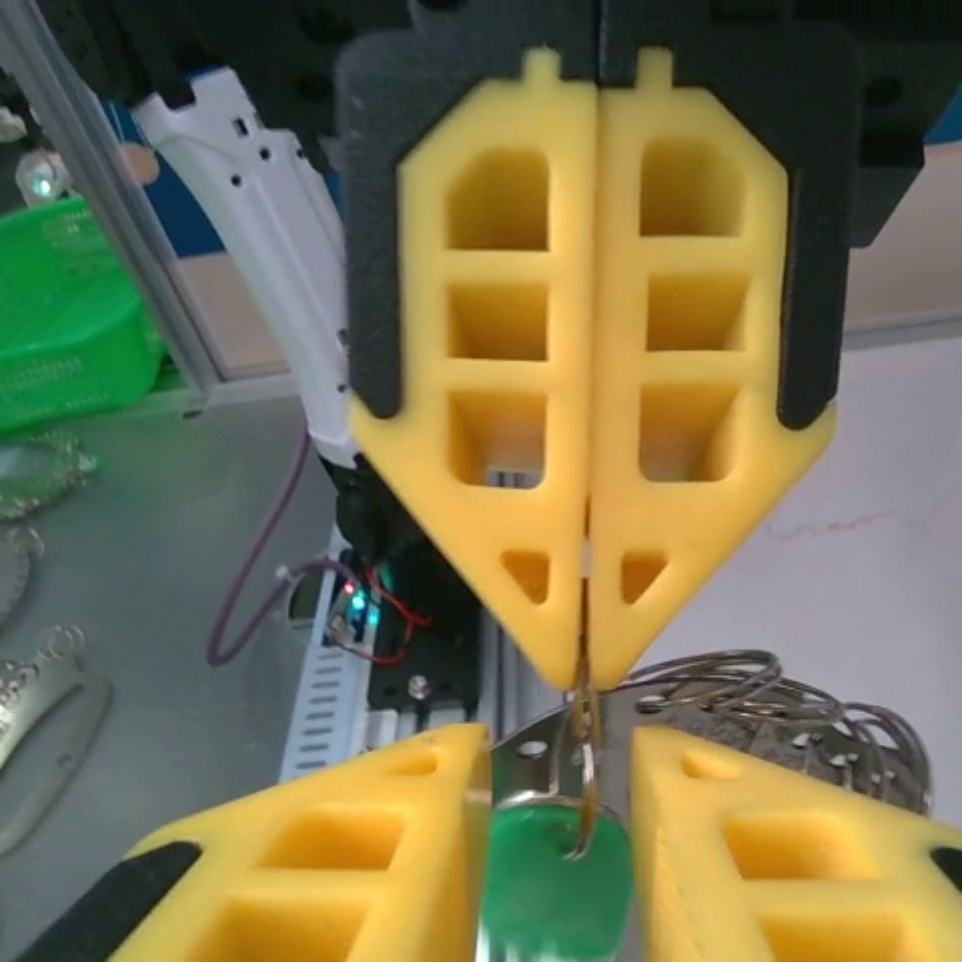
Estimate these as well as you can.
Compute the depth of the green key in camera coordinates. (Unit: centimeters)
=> 10.9 cm
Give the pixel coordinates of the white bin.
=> not in this picture
